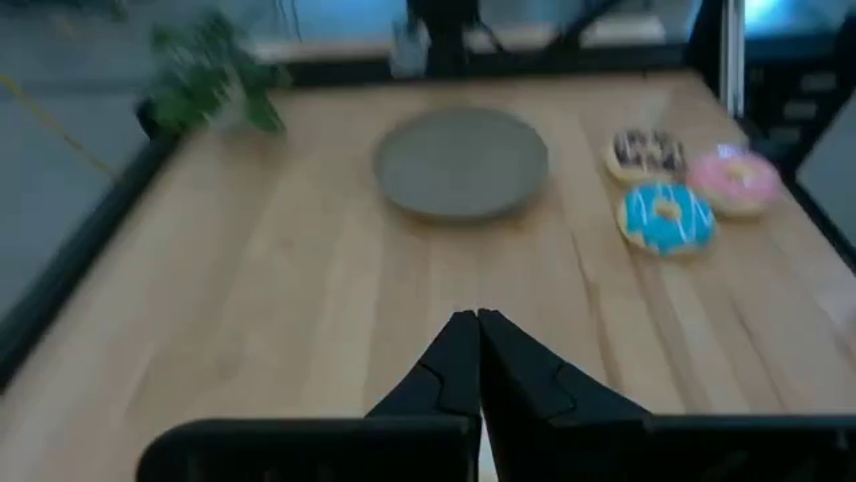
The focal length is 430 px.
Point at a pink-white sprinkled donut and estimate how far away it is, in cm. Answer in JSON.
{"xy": [732, 176], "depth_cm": 40.4}
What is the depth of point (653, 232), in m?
0.38
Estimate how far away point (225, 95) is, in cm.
51.2
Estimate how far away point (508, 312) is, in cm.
35.9
